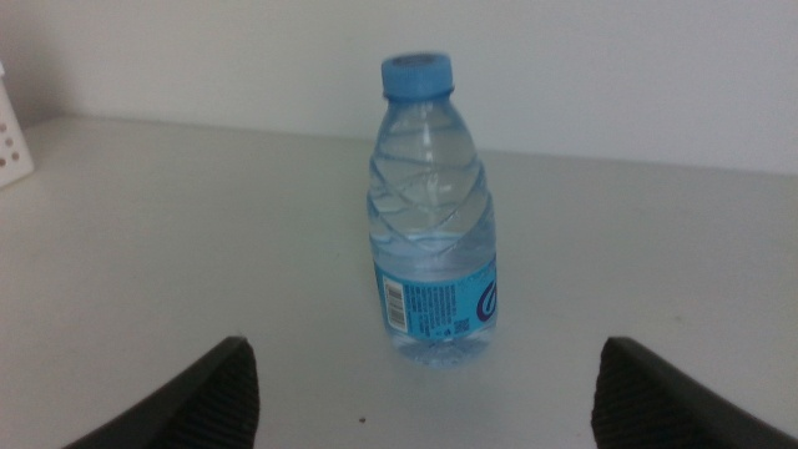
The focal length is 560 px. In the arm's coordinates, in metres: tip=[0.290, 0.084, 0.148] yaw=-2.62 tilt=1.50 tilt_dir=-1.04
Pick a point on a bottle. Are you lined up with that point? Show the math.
Bottle: pixel (433, 225)
Spot straight below the gripper: below the picture
Error right in the picture ≈ 0.006 m
Error up in the picture ≈ 0.147 m
Picture right, in the arm's axes = (cos(yaw), sin(yaw)) = (cos(-2.62), sin(-2.62)) = (-0.867, -0.498)
Picture up, in the arm's axes = (-sin(yaw), cos(yaw)) = (0.498, -0.867)
Move = error right · picture right + error up · picture up = 0.006 · (-0.867, -0.498) + 0.147 · (0.498, -0.867) = (0.068, -0.130) m
Goal = tip + move = (0.290, 0.084) + (0.068, -0.130) = (0.358, -0.046) m
Distance to move = √(0.068² + (-0.130)²) = 0.147 m
Lined up (within 0.02 m)? 0.147 ≥ 0.02, so no
